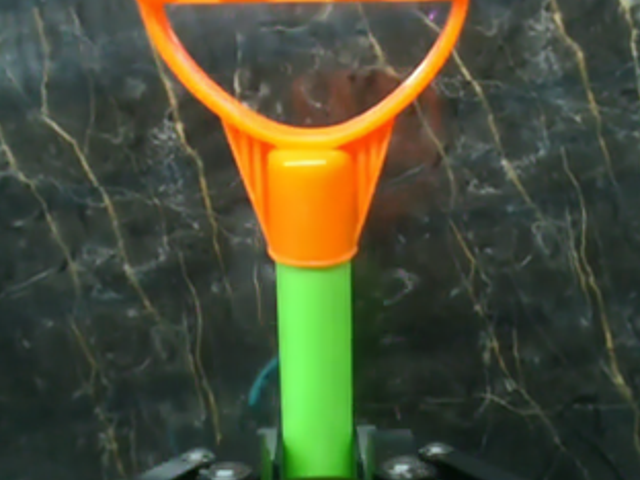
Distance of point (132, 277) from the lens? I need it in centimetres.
35.2 cm
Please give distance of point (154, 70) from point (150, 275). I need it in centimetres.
7.8 cm
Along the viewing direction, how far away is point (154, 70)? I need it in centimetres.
35.1 cm
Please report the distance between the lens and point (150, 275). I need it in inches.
13.8 in
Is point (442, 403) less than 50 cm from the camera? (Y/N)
Y
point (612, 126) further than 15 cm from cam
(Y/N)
Y
